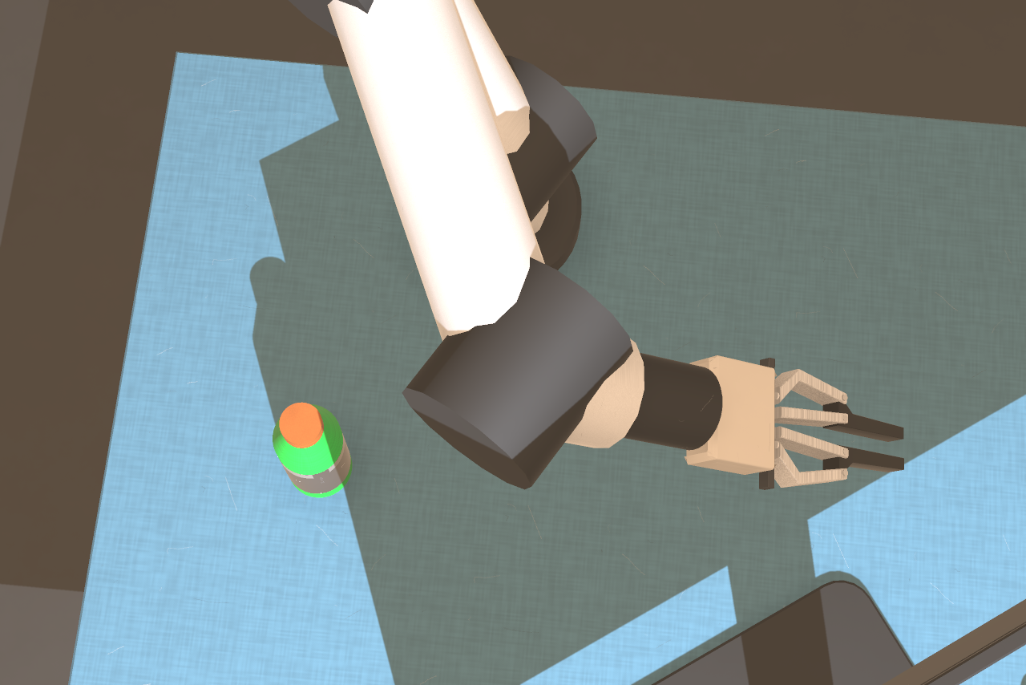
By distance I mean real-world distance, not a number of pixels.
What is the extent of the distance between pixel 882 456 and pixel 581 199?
0.335 meters

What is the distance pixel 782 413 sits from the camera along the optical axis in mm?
1128

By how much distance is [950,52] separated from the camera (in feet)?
7.209

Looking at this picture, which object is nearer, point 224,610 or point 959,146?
point 224,610

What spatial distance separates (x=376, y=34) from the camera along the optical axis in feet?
3.289

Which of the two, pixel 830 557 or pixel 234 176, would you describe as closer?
pixel 830 557

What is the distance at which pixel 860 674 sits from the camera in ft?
4.027

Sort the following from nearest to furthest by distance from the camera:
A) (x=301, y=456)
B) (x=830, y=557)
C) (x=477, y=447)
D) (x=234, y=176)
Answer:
(x=477, y=447), (x=301, y=456), (x=830, y=557), (x=234, y=176)

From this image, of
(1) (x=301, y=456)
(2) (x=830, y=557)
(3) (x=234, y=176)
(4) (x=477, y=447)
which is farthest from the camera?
(3) (x=234, y=176)

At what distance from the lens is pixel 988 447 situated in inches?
50.83

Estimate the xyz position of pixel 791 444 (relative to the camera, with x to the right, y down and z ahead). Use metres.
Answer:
(0.193, 0.071, 1.139)

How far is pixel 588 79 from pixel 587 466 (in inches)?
39.47

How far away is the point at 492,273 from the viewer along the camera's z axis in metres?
0.989

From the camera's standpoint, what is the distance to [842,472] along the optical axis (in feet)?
3.774

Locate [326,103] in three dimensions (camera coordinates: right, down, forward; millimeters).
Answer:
(-155, -200, 1374)

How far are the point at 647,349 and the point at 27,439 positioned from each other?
1011 millimetres

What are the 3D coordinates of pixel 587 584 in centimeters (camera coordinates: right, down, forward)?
(5.7, 18.4, 125.6)

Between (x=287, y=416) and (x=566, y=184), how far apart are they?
313 mm

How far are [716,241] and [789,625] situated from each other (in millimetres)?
315

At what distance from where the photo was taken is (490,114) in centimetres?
102.0

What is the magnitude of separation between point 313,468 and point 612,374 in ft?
0.904

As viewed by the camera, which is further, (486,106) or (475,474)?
(475,474)

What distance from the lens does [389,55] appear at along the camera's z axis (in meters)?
1.000
